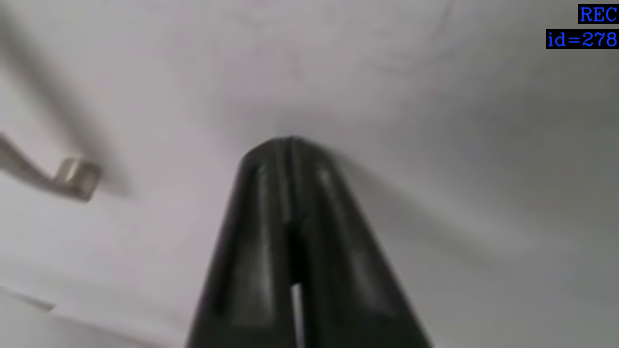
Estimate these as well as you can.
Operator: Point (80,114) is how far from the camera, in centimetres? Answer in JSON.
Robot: {"answer_cm": 17.5}
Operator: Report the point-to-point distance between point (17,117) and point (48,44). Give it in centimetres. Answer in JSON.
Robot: {"answer_cm": 5.8}
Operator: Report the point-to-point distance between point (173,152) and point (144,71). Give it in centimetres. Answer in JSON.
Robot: {"answer_cm": 4.6}
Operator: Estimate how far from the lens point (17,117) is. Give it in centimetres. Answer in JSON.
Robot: {"answer_cm": 18.8}
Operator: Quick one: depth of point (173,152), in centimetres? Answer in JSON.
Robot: {"answer_cm": 18.3}
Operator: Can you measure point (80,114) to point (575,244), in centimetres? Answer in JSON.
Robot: {"answer_cm": 16.0}
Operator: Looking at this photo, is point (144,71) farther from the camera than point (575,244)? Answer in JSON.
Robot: {"answer": false}
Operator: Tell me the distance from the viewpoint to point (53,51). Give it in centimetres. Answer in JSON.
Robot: {"answer_cm": 14.5}
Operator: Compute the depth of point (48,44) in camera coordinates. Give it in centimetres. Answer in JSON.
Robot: {"answer_cm": 14.3}
